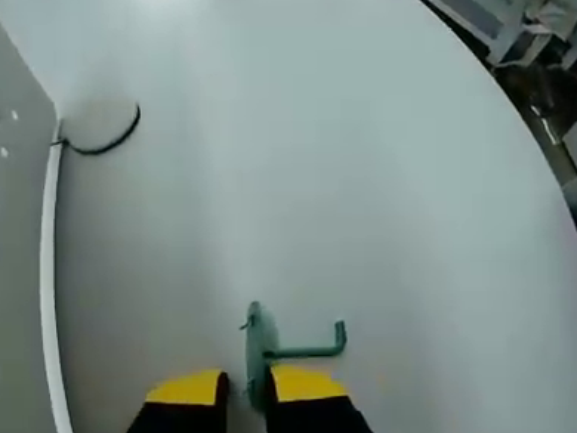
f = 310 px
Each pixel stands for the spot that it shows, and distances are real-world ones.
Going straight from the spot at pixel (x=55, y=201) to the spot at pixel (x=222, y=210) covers 10 cm.
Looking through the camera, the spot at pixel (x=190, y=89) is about 18 cm away.
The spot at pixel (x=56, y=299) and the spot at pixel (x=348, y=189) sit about 16 cm from each other.
